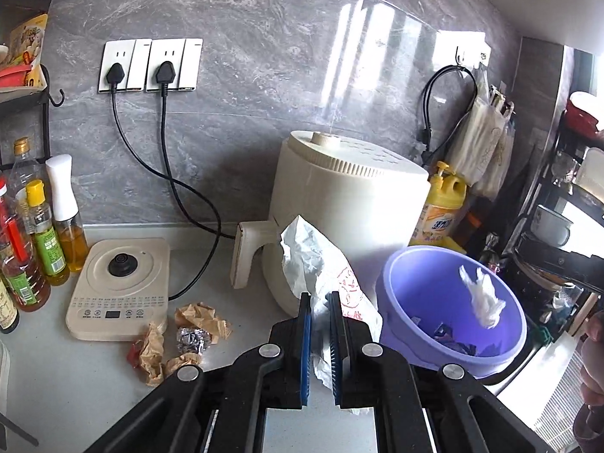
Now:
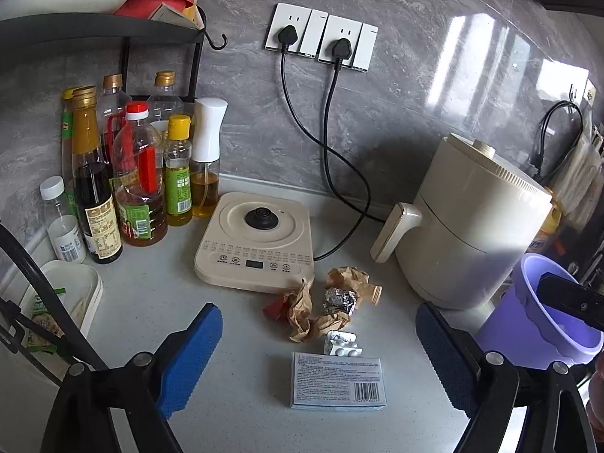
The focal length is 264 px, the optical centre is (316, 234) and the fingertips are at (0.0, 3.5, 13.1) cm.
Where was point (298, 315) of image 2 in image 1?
[151, 361]
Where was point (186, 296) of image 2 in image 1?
[67, 353]
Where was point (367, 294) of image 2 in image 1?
[214, 329]
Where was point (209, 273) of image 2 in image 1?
[77, 330]
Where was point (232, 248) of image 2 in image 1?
[95, 301]
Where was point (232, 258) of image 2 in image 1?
[95, 311]
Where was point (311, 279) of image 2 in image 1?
[162, 322]
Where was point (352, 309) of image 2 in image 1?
[201, 347]
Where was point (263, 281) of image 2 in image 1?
[121, 331]
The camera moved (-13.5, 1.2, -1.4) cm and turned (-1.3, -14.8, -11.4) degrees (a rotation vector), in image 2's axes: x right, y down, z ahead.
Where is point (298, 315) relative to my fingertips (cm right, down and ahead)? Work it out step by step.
Same point in image 1: (151, 361)
Lens distortion: too large to triangulate
Depth by eye ≈ 30.5 cm
Right of the camera ≈ -2.2 cm
Down from the camera ≈ 9.8 cm
Offset = (right, down, depth) − fingertips = (-2.2, 9.8, 30.5) − (0.0, 3.5, 13.1) = (-2.2, 6.3, 17.4) cm
Would closing now pinch that exact spot? no
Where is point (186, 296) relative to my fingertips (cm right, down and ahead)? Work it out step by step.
Same point in image 1: (67, 353)
Lens distortion: too large to triangulate
Depth by eye ≈ 31.0 cm
Right of the camera ≈ -17.1 cm
Down from the camera ≈ 8.2 cm
Offset = (right, down, depth) − fingertips = (-17.1, 8.2, 31.0) − (0.0, 3.5, 13.1) = (-17.1, 4.7, 17.9) cm
Would closing now pinch that exact spot? no
